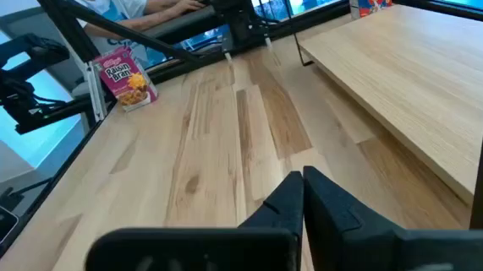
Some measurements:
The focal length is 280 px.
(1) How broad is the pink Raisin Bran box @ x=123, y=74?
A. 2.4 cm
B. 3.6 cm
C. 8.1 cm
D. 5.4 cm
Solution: C
